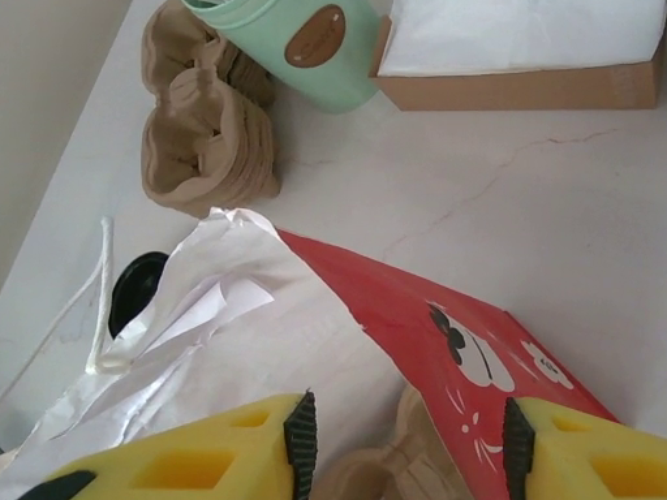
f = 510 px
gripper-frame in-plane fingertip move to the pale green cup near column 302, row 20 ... Left: 7.9 centimetres and up: 4.5 centimetres
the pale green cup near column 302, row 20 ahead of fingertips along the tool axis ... 34.1 centimetres
